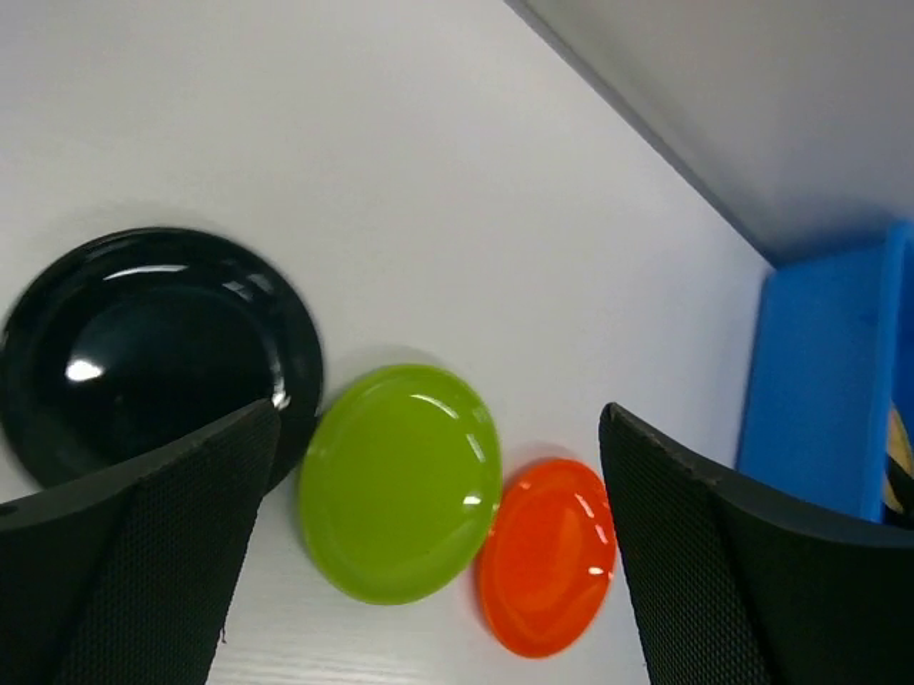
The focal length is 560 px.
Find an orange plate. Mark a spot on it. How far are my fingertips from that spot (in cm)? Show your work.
Where the fingertips would meet: at (434, 410), depth ≈ 14.9 cm
Orange plate: at (547, 560), depth ≈ 44.2 cm
Ahead = object depth - fingertip depth = 44.2 - 14.9 = 29.3 cm
Right of the fingertips ≈ 7.8 cm
Down from the fingertips ≈ 15.1 cm
Total distance = √(ahead² + right² + down²) = √(29.3² + 7.8² + 15.1²) = 33.9 cm
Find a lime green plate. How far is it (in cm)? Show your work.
Position in the image: (402, 471)
Edge pixels: (399, 366), (399, 602)
Size in pixels = 602 - 366 = 236 px
True size ≈ 14.8 cm
Distance = focal length · true size / size in pixels = 560 · 14.8 / 236 = 35.1 cm
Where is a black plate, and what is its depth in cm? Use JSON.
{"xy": [153, 331], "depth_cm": 27.6}
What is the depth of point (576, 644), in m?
0.468
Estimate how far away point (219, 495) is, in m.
0.112
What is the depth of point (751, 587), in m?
0.070
